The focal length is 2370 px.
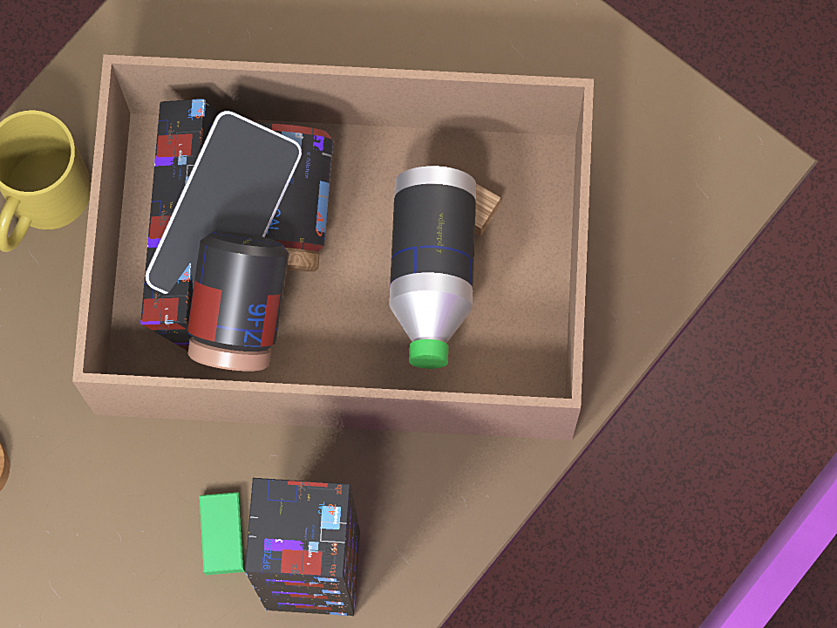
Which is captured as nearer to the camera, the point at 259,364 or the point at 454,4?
the point at 259,364

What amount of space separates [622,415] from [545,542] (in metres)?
0.170

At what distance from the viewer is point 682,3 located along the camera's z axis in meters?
2.829

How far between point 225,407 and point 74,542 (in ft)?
0.538

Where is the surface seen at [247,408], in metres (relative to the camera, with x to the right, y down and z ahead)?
(-0.132, 0.073, 1.834)

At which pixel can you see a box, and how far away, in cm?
[303, 546], 165.0 cm

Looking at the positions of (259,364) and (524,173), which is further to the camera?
(524,173)

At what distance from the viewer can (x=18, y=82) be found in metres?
2.811

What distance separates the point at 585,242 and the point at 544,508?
0.922 metres

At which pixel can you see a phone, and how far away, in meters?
(225, 193), 1.813 meters

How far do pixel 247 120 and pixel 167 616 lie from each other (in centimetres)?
39.0

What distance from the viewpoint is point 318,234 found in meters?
1.849

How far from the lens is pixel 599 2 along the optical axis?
1.974 m

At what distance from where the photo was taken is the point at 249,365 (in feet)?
5.808

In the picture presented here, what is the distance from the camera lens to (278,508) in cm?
165.6

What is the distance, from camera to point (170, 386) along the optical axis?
69.79 inches

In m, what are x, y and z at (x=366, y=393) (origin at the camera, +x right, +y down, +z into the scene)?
(-0.039, 0.060, 1.770)

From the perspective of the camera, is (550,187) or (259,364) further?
(550,187)

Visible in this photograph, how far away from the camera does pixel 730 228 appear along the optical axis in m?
1.925
